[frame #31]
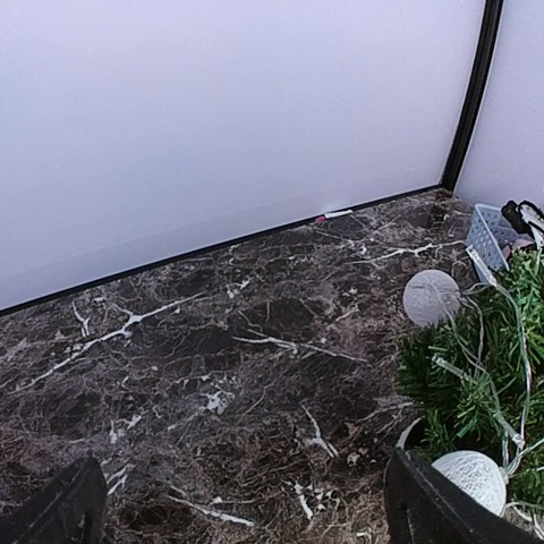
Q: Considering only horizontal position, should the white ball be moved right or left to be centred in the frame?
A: Left
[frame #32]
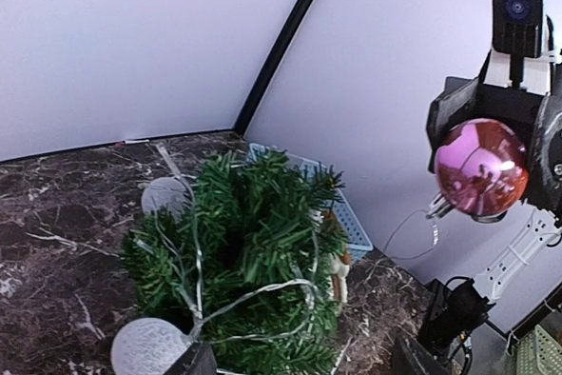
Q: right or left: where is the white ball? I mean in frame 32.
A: Left
